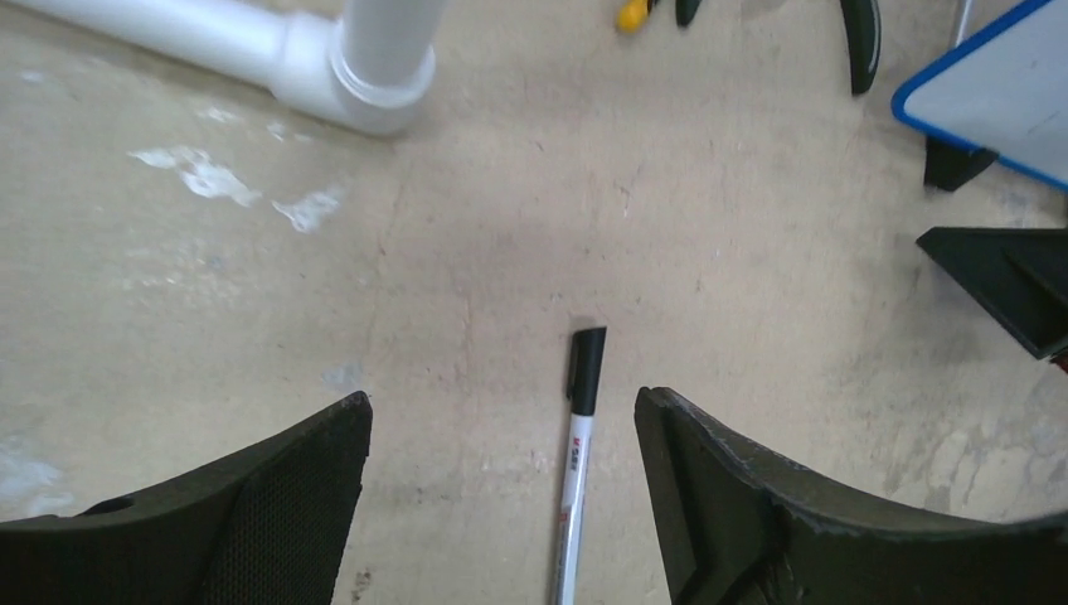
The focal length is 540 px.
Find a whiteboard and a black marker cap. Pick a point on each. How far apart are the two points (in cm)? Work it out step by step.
Whiteboard: pixel (984, 100), depth ≈ 27.6 cm
Black marker cap: pixel (587, 340), depth ≈ 24.8 cm
Gap across the image ≈ 24.0 cm
Depth gap = 27.6 - 24.8 = 2.8 cm
Distance = √(gap across the image² + depth gap²) = √(24.0² + 2.8²) = 24.2 cm
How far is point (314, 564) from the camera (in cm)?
10.4
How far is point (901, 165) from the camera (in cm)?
32.2
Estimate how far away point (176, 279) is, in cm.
19.9
